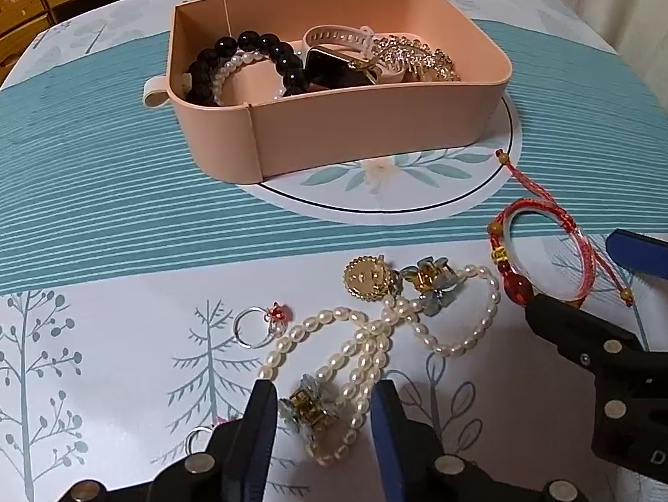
The gold brooch measures 2.4 cm across.
The pink tray is at a depth of 17.1 cm.
From the lens, the gold brooch is about 15.8 cm away.
The estimated distance from the gold brooch at (x=369, y=278) to the pink tray at (x=370, y=135) is 7.1 cm.
